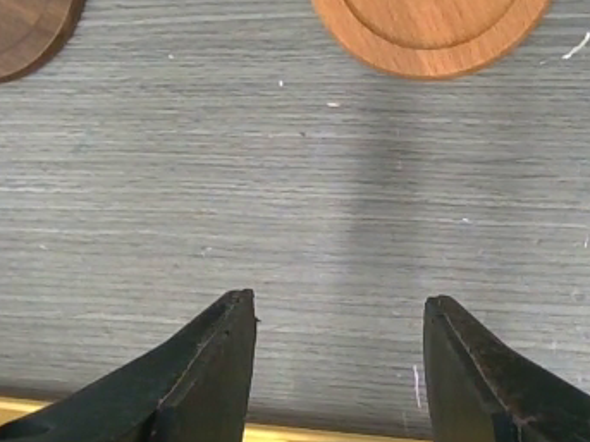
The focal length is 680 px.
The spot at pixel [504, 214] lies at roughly 23.9cm from the camera.
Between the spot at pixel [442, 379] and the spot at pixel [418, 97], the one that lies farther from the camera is the spot at pixel [418, 97].
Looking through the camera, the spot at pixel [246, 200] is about 26.4cm away.
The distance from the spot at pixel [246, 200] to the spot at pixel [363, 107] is 5.8cm.
